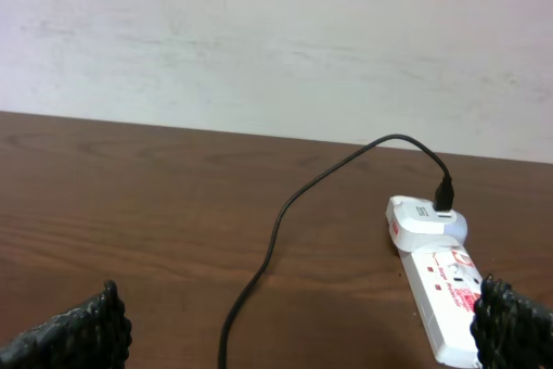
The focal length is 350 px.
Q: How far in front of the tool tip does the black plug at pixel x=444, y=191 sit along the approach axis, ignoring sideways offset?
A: 9.4 inches
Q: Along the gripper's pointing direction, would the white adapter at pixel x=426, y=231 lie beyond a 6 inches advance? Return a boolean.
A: true
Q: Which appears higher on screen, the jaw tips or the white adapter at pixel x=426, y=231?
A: the white adapter at pixel x=426, y=231
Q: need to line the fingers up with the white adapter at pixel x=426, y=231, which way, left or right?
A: right
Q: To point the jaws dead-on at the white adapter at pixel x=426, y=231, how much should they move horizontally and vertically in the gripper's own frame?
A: right 4.8 inches and down 3.9 inches
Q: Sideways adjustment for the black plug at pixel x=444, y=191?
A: right 5.6 inches
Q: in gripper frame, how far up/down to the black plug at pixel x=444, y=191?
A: down 2.7 inches
